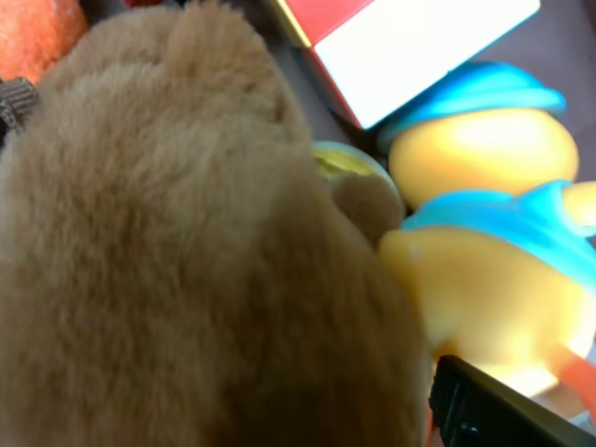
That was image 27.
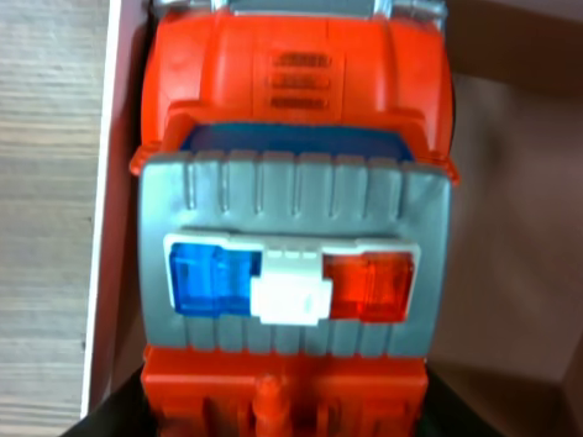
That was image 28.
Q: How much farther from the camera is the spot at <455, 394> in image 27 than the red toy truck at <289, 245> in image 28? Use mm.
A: 27 mm
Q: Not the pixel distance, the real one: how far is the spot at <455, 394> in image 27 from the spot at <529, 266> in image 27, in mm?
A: 31 mm
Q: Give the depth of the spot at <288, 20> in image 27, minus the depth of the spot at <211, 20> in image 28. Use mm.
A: 30 mm
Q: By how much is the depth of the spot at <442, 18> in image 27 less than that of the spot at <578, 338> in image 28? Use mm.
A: 87 mm
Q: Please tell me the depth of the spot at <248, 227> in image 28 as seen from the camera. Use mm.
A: 61 mm
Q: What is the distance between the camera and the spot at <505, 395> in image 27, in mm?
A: 75 mm
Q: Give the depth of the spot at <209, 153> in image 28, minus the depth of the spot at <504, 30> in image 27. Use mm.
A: -41 mm
